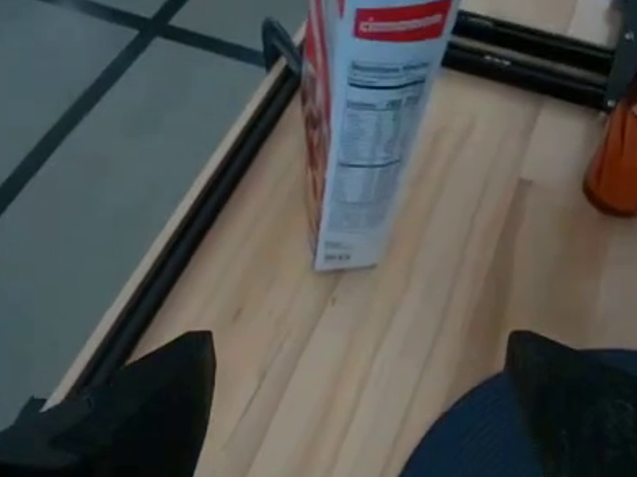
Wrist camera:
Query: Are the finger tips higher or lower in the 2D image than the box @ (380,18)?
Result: lower
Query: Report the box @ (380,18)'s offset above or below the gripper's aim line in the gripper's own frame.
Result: 8.0 cm up
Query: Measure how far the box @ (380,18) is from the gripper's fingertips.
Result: 18.0 cm
